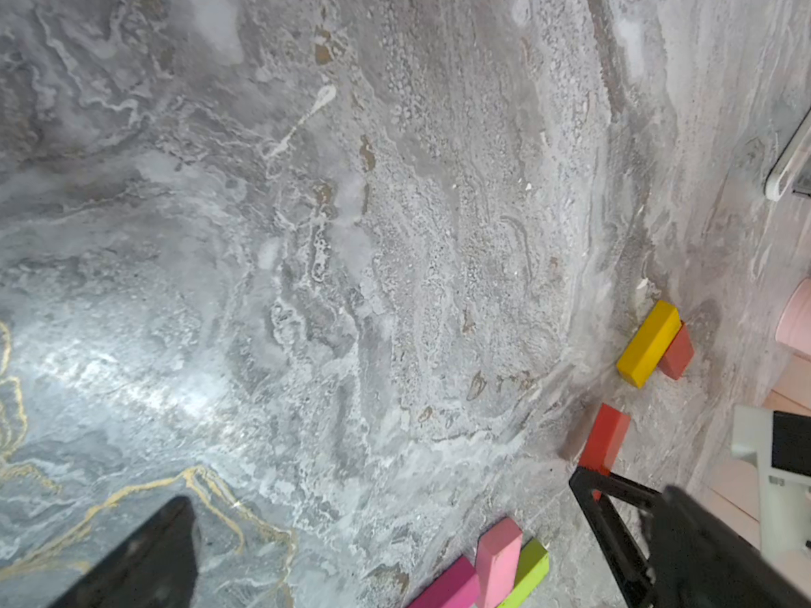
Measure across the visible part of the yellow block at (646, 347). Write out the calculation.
Actual size ≈ 6.2 cm
Edges: (625, 380), (674, 307)
Size in pixels = √((674 - 625)² + (380 - 307)²) = 88 px
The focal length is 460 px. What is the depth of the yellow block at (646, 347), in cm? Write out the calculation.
Depth = focal length × actual size / size in pixels = 460 × 6.2 / 88 = 32.4 cm
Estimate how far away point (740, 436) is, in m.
0.27
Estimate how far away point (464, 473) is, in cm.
26.3
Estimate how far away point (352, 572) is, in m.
0.23
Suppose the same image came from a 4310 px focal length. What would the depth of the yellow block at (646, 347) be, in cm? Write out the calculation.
Depth = focal length × actual size / size in pixels = 4310 × 6.2 / 88 = 303.7 cm
